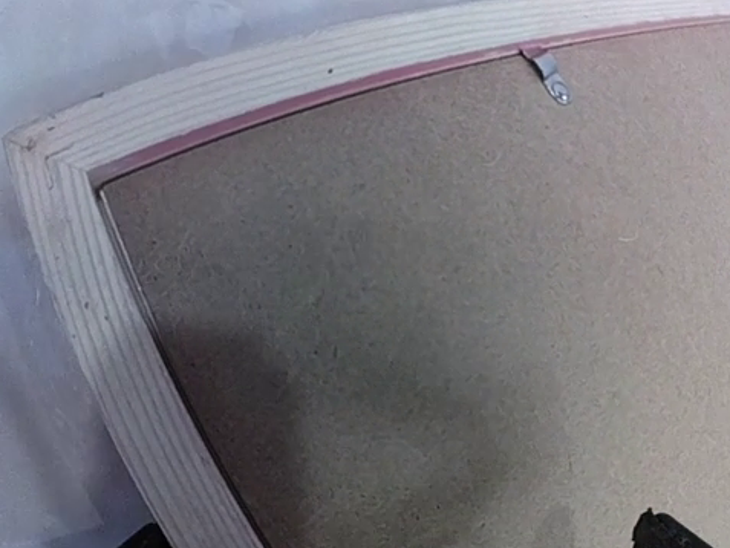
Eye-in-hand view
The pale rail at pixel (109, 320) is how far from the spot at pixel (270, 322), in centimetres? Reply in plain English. Roughly 3.3 centimeters in a straight line.
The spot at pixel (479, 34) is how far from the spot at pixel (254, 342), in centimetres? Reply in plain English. Roughly 10.2 centimeters in a straight line.
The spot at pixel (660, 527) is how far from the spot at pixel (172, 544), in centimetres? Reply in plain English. Roughly 8.9 centimeters in a straight line.
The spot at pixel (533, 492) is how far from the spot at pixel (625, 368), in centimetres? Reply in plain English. Roughly 4.5 centimeters in a straight line.
